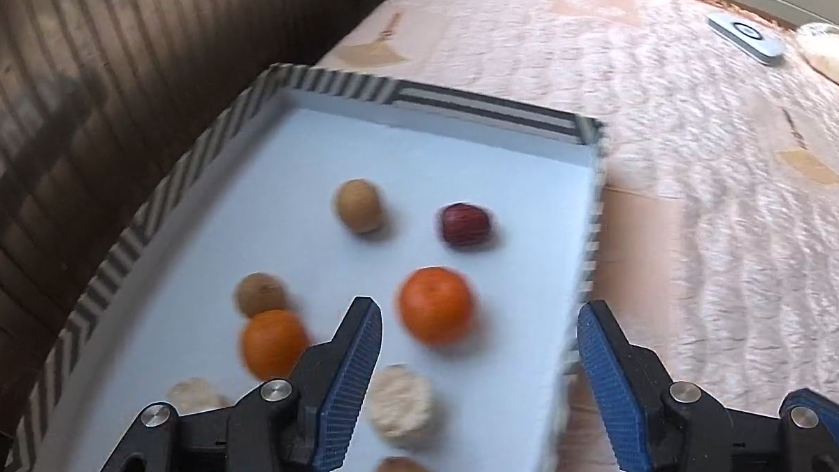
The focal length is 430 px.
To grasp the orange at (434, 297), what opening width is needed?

~3.1 cm.

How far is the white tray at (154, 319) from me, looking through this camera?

~17.5 cm.

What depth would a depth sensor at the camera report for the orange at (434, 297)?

~16.8 cm.

